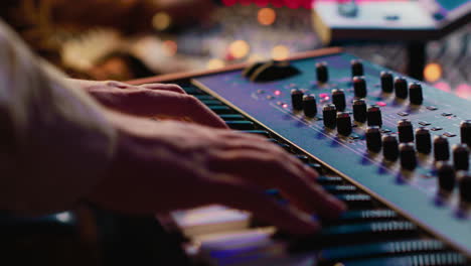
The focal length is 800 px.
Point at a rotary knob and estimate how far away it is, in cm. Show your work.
Position in the image: (446, 176)
Endpoints: (443, 161), (449, 192)
Apparent size = √((449 - 443)² + (192 - 161)²) = 32 px
True size ≈ 2.0 cm
Depth = focal length × true size / apparent size = 800 × 2.0 / 32 = 50.0 cm
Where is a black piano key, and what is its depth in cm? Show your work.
Position in the image: (354, 235)
Endpoints: (289, 244), (416, 226)
Apparent size = √((416 - 289)² + (244 - 226)²) = 128 px
True size ≈ 7.9 cm
Depth = focal length × true size / apparent size = 800 × 7.9 / 128 = 49.4 cm
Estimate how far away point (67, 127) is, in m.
0.442
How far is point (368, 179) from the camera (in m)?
0.544
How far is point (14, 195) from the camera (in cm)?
43.0
